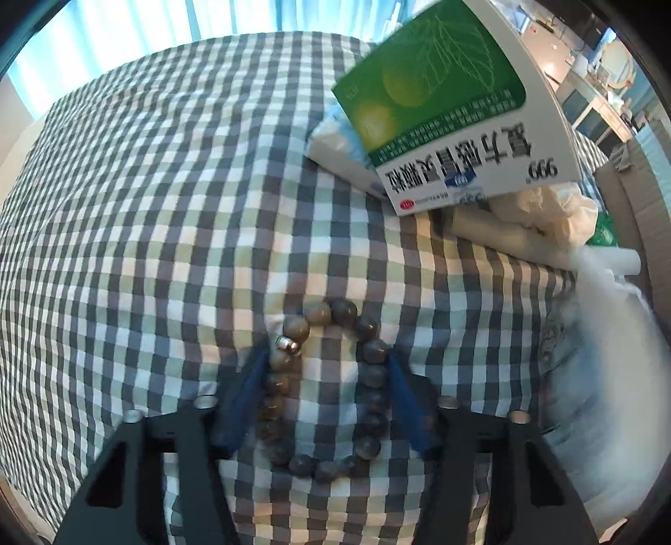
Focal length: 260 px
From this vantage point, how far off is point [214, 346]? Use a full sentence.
From where the picture was taken, point [214, 346] is about 111 mm away.
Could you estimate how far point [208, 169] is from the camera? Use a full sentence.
The camera is separated from point [208, 169] by 130 mm.
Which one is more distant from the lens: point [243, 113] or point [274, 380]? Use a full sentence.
As for point [243, 113] and point [274, 380], the farther away is point [243, 113].
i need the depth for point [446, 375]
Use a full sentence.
In this image, the depth of point [446, 375] is roughly 113 mm.
